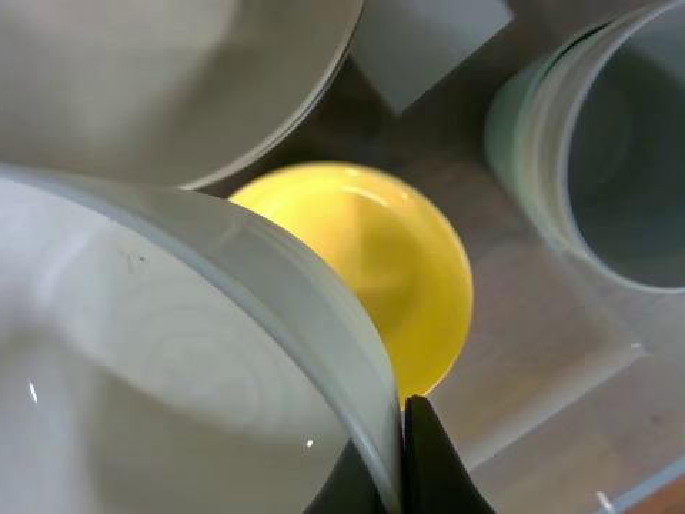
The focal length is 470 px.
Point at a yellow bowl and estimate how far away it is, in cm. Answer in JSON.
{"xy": [353, 212], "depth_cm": 22.2}
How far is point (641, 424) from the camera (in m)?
0.308
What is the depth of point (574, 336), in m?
0.281
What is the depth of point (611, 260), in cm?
13.5
